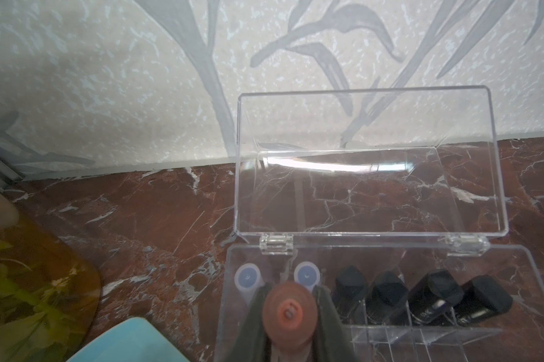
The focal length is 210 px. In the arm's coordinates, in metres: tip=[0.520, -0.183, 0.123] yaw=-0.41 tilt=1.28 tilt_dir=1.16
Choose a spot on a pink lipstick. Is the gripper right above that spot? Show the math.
Pink lipstick: pixel (289, 311)
Where the gripper would land: (295, 348)
Error right in the picture ~ 0.000 m
Error up in the picture ~ -0.014 m, after correcting for the viewing angle (in raw pixels, the point is above the landing spot)
Picture right, in the arm's axes = (cos(yaw), sin(yaw)) = (cos(-0.41), sin(-0.41)) = (0.917, -0.399)
Picture up, in the arm's axes = (-sin(yaw), cos(yaw)) = (0.399, 0.917)
Move = error right * picture right + error up * picture up = 0.000 * (0.917, -0.399) + (-0.014) * (0.399, 0.917) = (-0.006, -0.013) m
New position = tip + move = (0.520, -0.183) + (-0.006, -0.013) = (0.514, -0.196) m
Length of the move = sqrt((-0.006)**2 + (-0.013)**2) = 0.014 m
Lined up (within 0.02 m)? 0.014 < 0.02, so yes
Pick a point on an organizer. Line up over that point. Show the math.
Organizer: pixel (459, 341)
Where the gripper would land: (295, 348)
Error right in the picture ~ 0.137 m
Error up in the picture ~ 0.002 m
Picture right, in the arm's axes = (cos(yaw), sin(yaw)) = (cos(-0.41), sin(-0.41)) = (0.917, -0.399)
Picture up, in the arm's axes = (-sin(yaw), cos(yaw)) = (0.399, 0.917)
Move = error right * picture right + error up * picture up = 0.137 * (0.917, -0.399) + 0.002 * (0.399, 0.917) = (0.126, -0.053) m
New position = tip + move = (0.520, -0.183) + (0.126, -0.053) = (0.646, -0.236) m
Length of the move = sqrt(0.126**2 + (-0.053)**2) = 0.137 m
Lined up before the move (within 0.02 m)? 0.137 >= 0.02, so no
